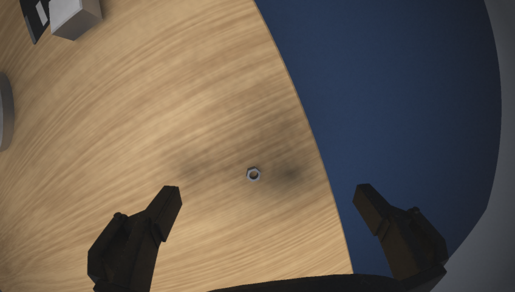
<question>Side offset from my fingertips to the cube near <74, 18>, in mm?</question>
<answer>It's 129 millimeters to the left.</answer>
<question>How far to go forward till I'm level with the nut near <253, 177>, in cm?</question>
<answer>About 3.6 centimeters.</answer>
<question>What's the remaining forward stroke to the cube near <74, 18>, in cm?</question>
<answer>Approx. 0.8 centimeters.</answer>
